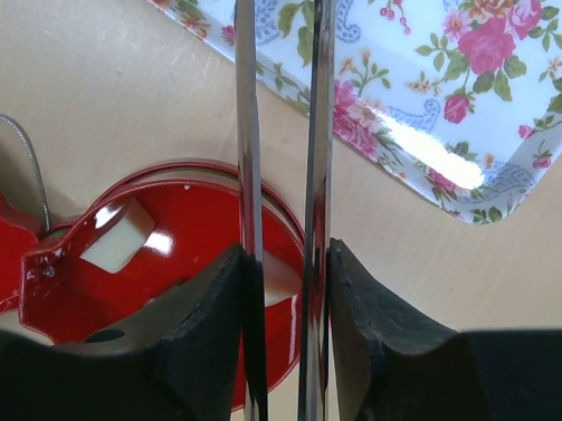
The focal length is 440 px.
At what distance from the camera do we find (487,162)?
0.682ft

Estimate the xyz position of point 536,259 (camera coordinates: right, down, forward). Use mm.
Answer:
(134, 26, 225)

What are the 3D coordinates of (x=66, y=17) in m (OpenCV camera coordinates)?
(-0.089, -0.080, 0.184)

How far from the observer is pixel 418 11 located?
187 mm

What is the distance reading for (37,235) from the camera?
18.8 centimetres

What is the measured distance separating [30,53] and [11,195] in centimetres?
6.4

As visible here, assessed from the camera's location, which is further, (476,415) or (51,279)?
(51,279)

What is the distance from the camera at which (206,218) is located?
0.20 m

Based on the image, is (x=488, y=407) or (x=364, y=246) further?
(x=364, y=246)

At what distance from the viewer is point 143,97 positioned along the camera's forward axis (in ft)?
0.64

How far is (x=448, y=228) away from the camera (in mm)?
218

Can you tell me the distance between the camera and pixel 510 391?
0.102 ft

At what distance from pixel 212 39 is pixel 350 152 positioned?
0.258ft

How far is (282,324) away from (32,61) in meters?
0.16

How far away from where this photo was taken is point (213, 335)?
0.294 feet

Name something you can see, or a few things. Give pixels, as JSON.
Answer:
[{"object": "round red tin", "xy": [183, 197]}]

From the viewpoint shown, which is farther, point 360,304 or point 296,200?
point 296,200

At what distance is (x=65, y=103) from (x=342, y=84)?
0.12 metres
